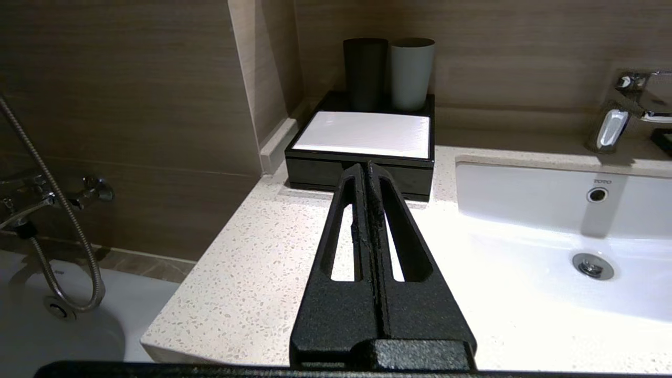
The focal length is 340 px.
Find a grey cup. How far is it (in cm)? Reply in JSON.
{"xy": [411, 55], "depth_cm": 55.0}
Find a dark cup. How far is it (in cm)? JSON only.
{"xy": [365, 50], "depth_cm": 56.1}
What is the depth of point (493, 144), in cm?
61.9
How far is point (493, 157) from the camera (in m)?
0.589
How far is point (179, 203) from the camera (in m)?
0.684
